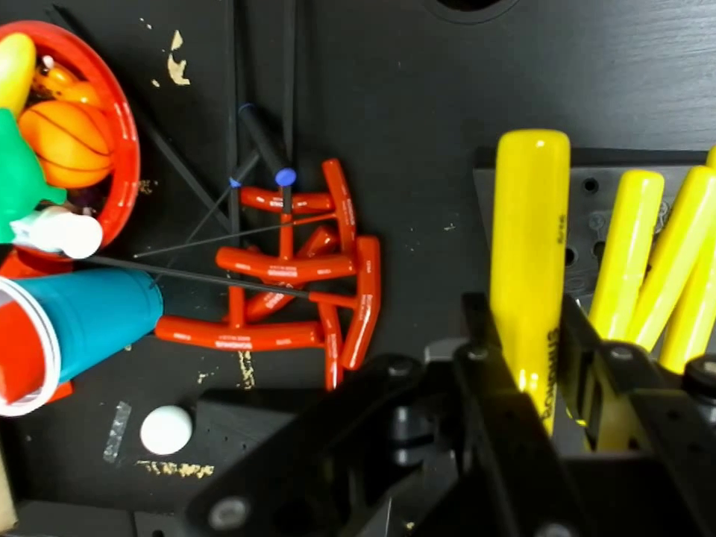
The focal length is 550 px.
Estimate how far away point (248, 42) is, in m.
0.401
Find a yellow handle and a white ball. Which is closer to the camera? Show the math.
Yellow handle: pixel (533, 161), depth ≈ 14.2 cm
White ball: pixel (165, 427), depth ≈ 46.0 cm
Depths: 14.2 < 46.0
Closer to the camera: yellow handle
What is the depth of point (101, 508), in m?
0.544
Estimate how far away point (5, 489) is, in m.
0.523
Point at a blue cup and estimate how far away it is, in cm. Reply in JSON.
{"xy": [102, 303], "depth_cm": 40.9}
